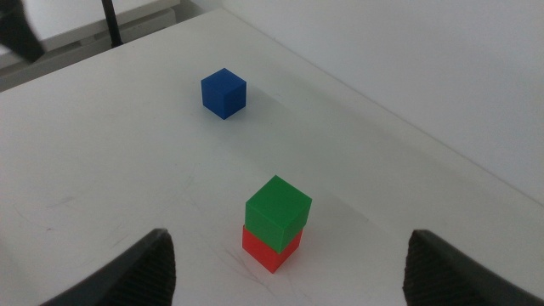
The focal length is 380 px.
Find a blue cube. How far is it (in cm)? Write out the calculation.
Pixel: (223, 92)
Endpoints: (213, 74), (235, 112)
Size in pixels = √((235 − 213)² + (112 − 74)²) = 44 px
Physical size ≈ 6.9 cm
Depth = focal length × physical size ÷ size in pixels = 380 × 6.9 ÷ 44 = 59.6 cm
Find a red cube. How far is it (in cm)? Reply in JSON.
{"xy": [268, 250], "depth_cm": 41.7}
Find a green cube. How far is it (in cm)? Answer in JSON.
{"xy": [278, 208], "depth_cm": 38.1}
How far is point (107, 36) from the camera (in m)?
0.812
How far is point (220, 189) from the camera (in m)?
0.521
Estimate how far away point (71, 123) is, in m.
0.580
